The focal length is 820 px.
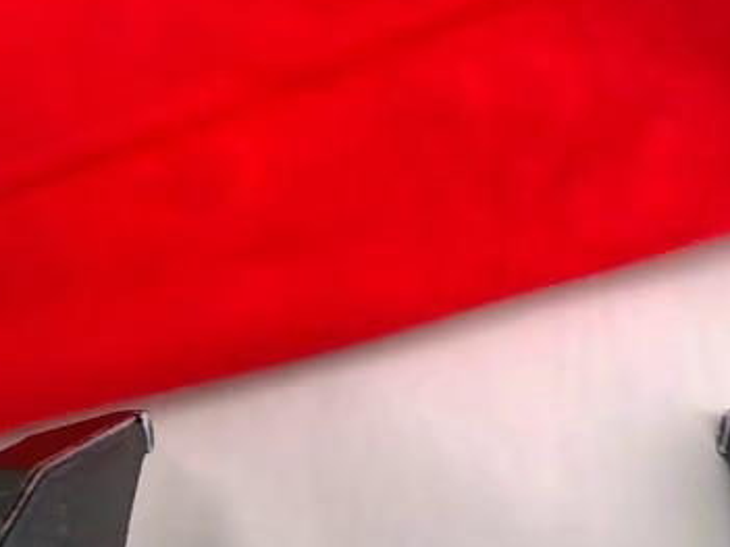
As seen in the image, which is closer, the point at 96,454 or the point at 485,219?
the point at 96,454

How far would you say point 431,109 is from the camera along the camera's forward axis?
0.424 feet

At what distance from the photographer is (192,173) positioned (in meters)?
0.140

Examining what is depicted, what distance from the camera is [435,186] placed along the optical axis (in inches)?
4.88

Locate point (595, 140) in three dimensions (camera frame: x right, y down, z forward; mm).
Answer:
(33, -19, 118)

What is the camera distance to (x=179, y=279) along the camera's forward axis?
0.432ft

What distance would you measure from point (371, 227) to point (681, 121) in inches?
1.85

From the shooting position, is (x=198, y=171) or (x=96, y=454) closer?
(x=96, y=454)

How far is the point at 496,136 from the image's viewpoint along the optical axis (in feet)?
0.406

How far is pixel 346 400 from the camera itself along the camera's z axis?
0.116 m

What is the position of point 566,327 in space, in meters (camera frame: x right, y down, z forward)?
(0.028, 0.007, 0.111)

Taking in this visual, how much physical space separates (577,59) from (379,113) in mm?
31

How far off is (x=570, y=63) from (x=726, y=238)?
0.116 ft

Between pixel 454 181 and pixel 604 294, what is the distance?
0.093 feet

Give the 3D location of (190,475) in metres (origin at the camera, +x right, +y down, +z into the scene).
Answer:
(-0.026, 0.030, 0.119)

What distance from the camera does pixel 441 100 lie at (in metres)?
0.129

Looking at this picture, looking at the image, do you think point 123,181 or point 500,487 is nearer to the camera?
point 500,487

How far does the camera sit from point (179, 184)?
0.459 ft

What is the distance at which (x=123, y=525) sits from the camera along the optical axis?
9.2 centimetres

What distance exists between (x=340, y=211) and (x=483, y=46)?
0.112 feet

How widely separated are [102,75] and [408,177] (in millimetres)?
67
